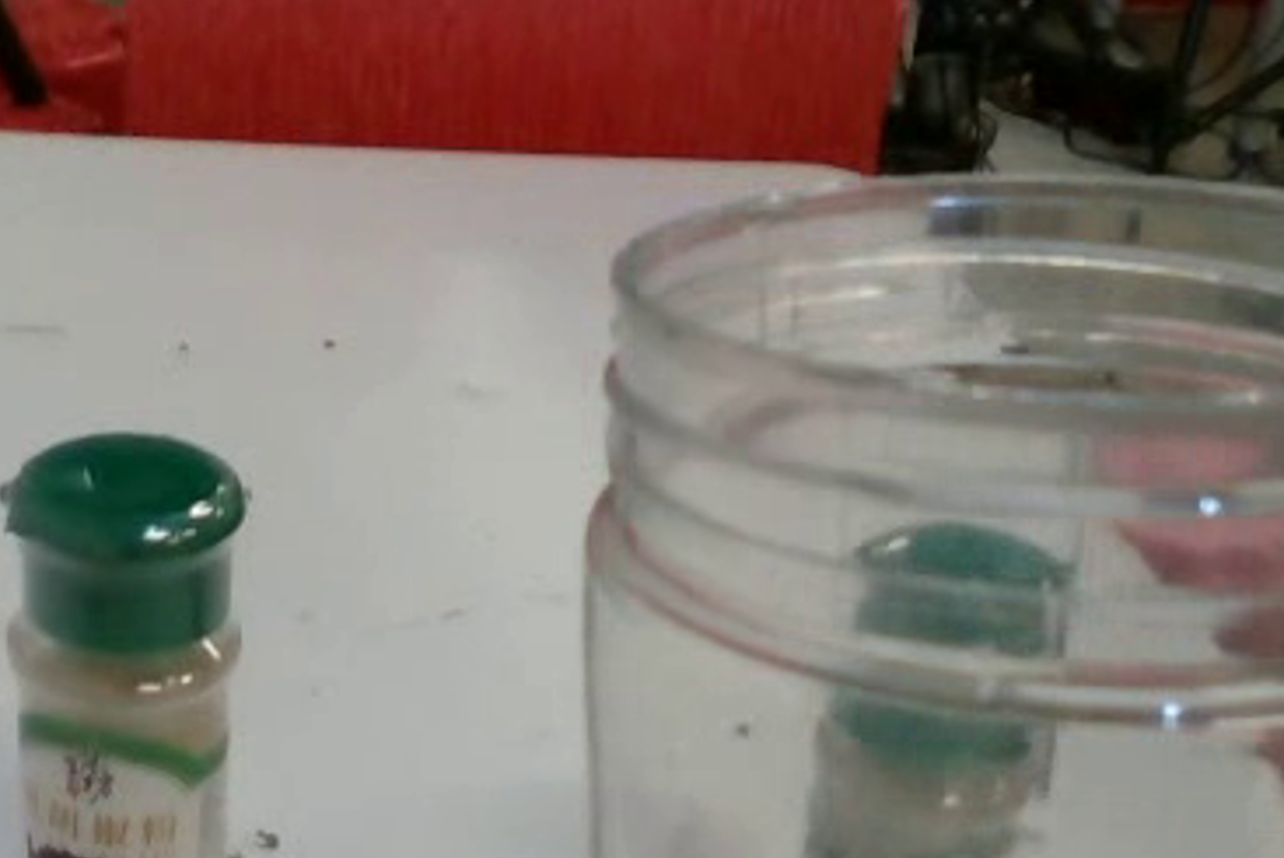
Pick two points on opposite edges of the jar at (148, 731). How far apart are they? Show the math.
True size: about 3.4 cm
Edges: (19, 731), (225, 731)
Size in pixels = 225 - 19 = 206 px
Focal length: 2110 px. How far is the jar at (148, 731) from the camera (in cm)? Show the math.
Distance = focal length * true size / size in pixels = 2110 * 3.4 / 206 = 34.8 cm
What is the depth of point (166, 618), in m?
0.336
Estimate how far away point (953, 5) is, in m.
2.212
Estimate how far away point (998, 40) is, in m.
2.562
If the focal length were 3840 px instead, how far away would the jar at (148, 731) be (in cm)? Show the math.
Distance = focal length * true size / size in pixels = 3840 * 3.4 / 206 = 63.4 cm
